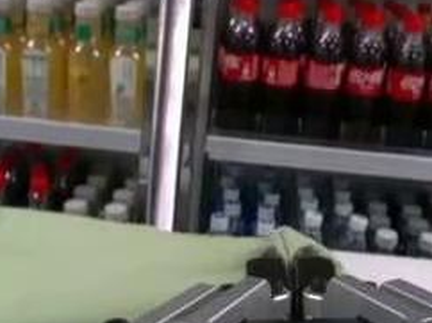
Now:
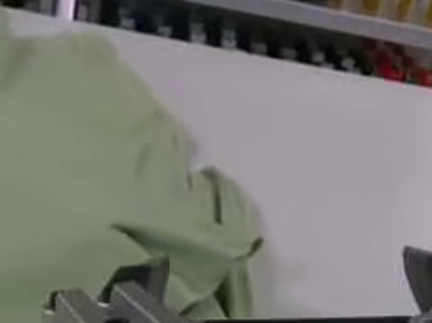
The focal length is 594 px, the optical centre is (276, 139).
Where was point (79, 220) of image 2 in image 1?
out of view
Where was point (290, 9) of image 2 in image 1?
[412, 166]
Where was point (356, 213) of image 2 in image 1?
out of view
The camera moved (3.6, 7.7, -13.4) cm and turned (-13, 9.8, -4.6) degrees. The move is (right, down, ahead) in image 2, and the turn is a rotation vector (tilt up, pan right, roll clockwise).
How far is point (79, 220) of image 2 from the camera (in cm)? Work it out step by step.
Same point in image 1: out of view, so can't triangulate
Estimated depth ≈ 32.8 cm
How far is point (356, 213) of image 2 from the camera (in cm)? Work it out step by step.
Same point in image 1: out of view, so can't triangulate
Estimated depth ≈ 41.2 cm
